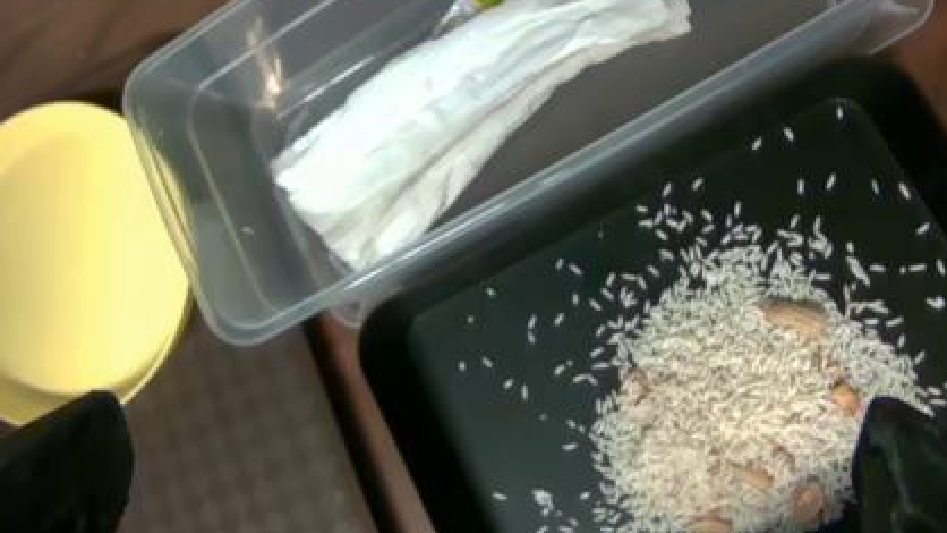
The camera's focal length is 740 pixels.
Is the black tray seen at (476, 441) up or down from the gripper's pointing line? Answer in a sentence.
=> To aim directly at the black tray seen at (476, 441), the end effector must shift, in its own frame, down.
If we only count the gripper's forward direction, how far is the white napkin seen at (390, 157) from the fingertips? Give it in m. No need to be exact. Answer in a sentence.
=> The white napkin seen at (390, 157) lies ahead of the gripper tips, along the gripper axis, by 0.25m.
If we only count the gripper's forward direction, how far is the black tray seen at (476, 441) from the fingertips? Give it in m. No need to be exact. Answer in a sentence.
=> The black tray seen at (476, 441) lies ahead of the gripper tips, along the gripper axis, by 0.21m.
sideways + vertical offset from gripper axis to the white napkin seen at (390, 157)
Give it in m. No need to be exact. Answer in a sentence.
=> The alignment correction needed for the white napkin seen at (390, 157) in gripper coordinates is 0.05m left and 0.06m down.
